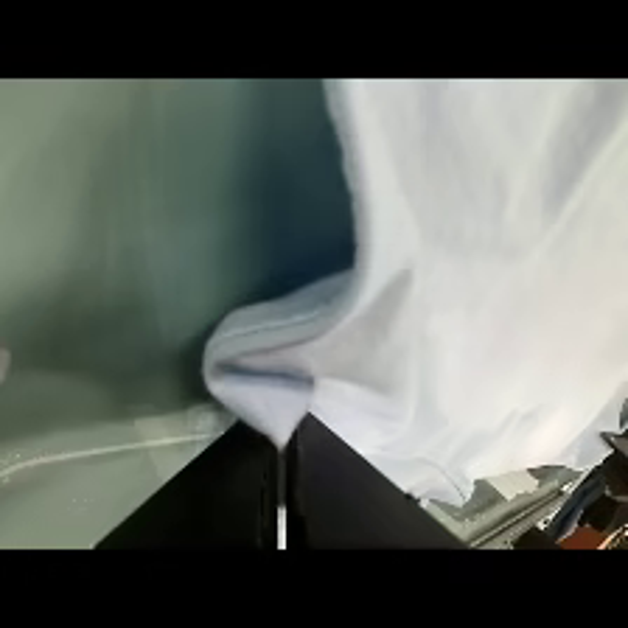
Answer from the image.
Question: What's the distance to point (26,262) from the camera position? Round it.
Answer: I'd say 10 cm.

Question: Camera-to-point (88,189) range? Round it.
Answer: Somewhere near 10 cm.

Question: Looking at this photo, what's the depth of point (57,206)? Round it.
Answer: Estimated at 10 cm.

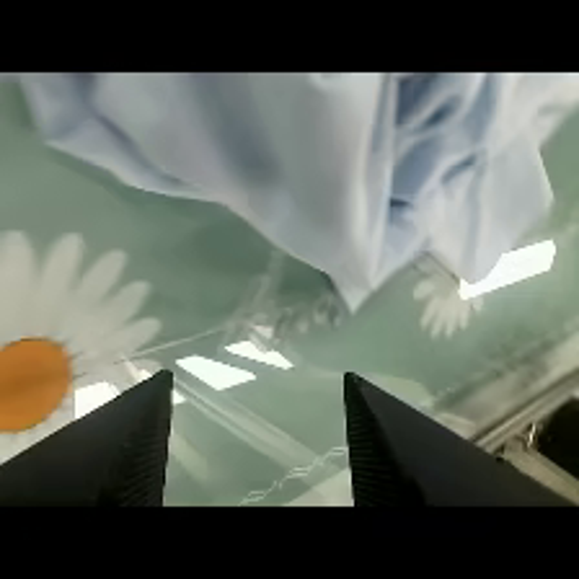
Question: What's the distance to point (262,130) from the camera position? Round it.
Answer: I'd say 28 cm.

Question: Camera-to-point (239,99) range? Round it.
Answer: Somewhere near 27 cm.

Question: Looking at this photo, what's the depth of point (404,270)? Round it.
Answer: Estimated at 39 cm.

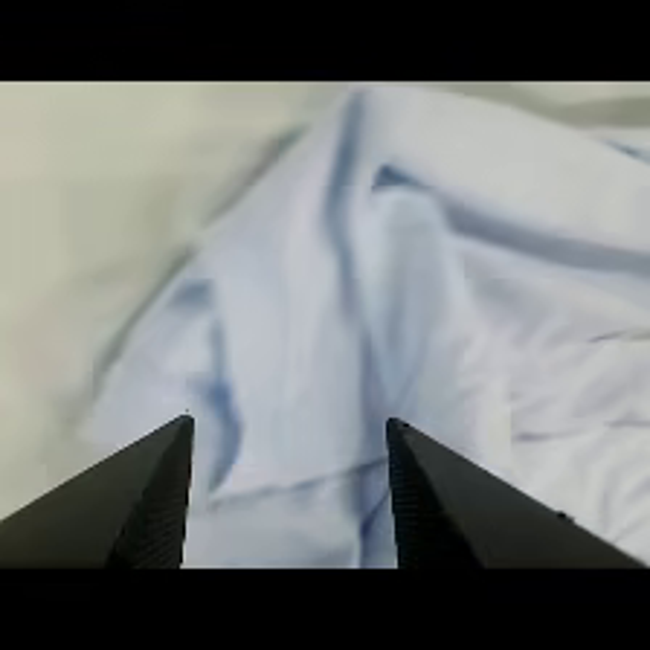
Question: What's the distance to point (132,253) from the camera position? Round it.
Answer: I'd say 24 cm.

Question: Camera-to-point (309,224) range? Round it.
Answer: Somewhere near 26 cm.

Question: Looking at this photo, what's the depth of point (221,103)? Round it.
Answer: Estimated at 24 cm.

